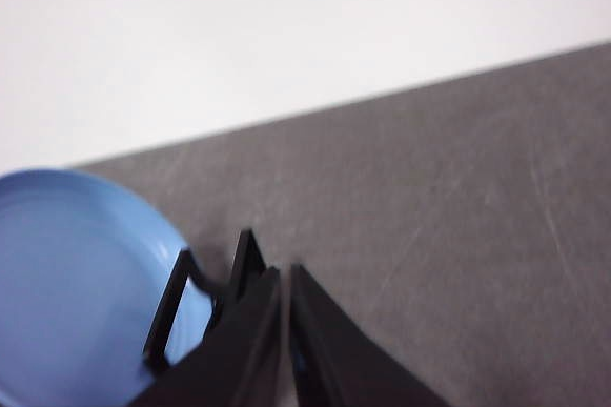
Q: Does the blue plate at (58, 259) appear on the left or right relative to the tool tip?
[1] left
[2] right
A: 1
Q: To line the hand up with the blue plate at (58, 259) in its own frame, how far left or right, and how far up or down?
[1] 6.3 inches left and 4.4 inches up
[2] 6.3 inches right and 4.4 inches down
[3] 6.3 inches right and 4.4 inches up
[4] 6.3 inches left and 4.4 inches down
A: 4
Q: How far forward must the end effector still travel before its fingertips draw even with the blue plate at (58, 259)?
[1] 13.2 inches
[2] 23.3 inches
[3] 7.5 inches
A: 3
